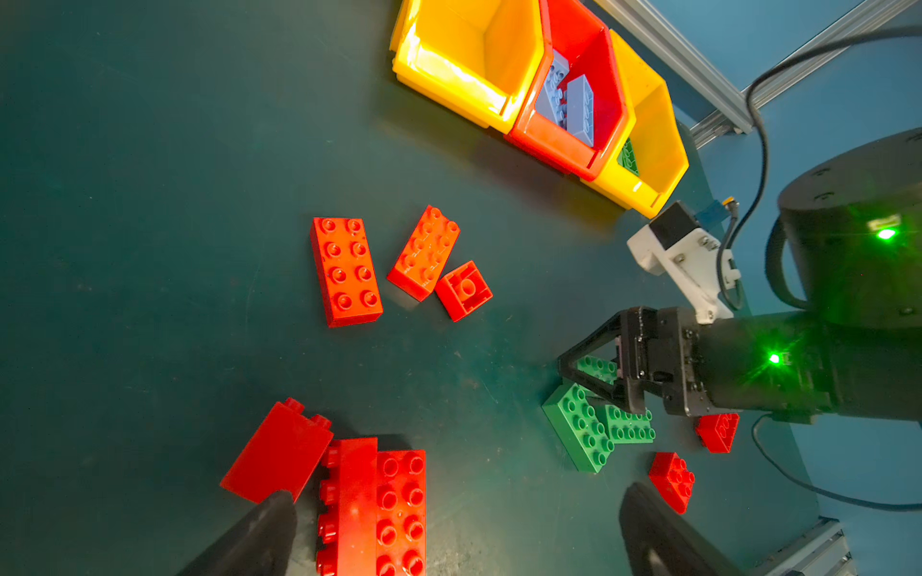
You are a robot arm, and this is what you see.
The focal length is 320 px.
The green brick at column 571, row 414 and the red lego at column 280, row 457 differ in distance from the gripper's fingertips, and the farther object is the green brick.
The translation of the yellow bin at column 468, row 46 that puts it where the green brick at column 571, row 414 is, in camera coordinates, is 0.080 m to the right, 0.356 m down and 0.096 m back.
